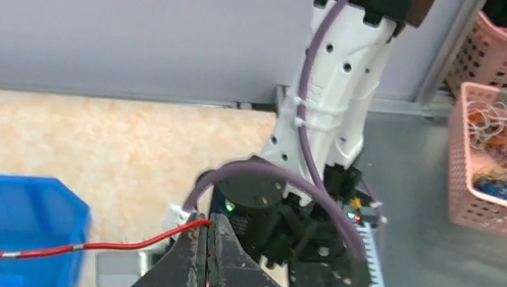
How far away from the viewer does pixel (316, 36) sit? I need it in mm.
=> around 377 mm
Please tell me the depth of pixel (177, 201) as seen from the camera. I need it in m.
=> around 0.685 m
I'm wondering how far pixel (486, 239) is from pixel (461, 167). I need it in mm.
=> around 116 mm
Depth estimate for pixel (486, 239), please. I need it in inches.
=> around 28.0 in
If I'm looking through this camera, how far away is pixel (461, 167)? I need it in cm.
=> around 72.7 cm
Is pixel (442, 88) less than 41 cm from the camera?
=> nope
